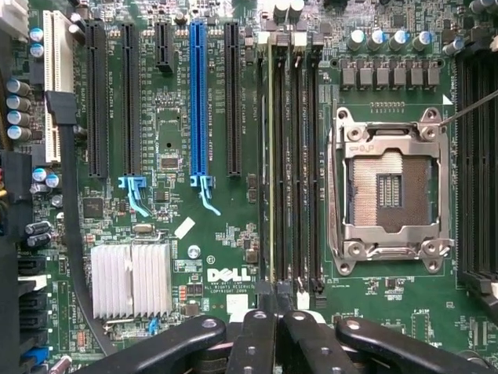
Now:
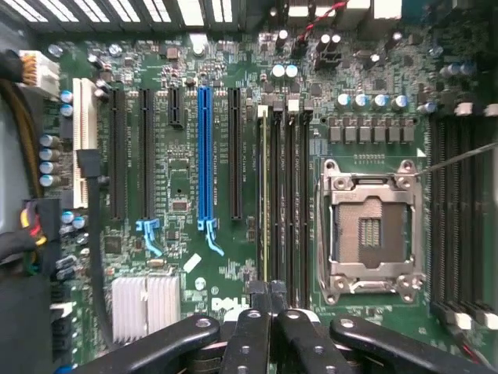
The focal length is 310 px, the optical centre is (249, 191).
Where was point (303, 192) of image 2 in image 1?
[312, 145]
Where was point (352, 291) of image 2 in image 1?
[369, 258]
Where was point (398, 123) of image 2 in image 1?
[420, 66]
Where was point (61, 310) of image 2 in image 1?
[33, 283]
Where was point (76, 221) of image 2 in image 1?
[49, 180]
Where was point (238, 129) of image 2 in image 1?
[236, 72]
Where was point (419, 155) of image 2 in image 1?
[444, 102]
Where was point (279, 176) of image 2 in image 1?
[284, 127]
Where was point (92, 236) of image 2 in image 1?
[68, 195]
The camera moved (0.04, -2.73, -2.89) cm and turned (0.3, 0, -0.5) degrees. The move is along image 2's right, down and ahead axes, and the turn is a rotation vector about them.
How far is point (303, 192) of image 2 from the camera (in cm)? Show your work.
In image 1: (312, 145)
Lens distortion: small
With the camera's turn undone = (312, 145) rotated by (-0.3, 0, 0.5) degrees = (312, 147)
Disparity in y = 147 − 192 = -45 px
Pixels from centre = 147 − 191 = -44 px
Depth = (focal length × move down − pixels from centre × move ahead) ÷ disparity = (310 × (-2.73) − (-44) × (-2.89)) ÷ (-45) = (-846.3 − 127.16) ÷ (-45) = -973.46 ÷ (-45) = 21.6 cm
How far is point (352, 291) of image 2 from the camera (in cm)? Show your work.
In image 1: (369, 258)
Lens distortion: small
With the camera's turn undone = (369, 258) rotated by (-0.3, 0, 0.5) degrees = (369, 261)
Disparity in y = 261 − 291 = -30 px
Pixels from centre = 261 − 191 = 70 px
Depth = (focal length × move down − pixels from centre × move ahead) ÷ disparity = (310 × (-2.73) − 70 × (-2.89)) ÷ (-30) = (-846.3 − (-202.3)) ÷ (-30) = -644 ÷ (-30) = 21.5 cm
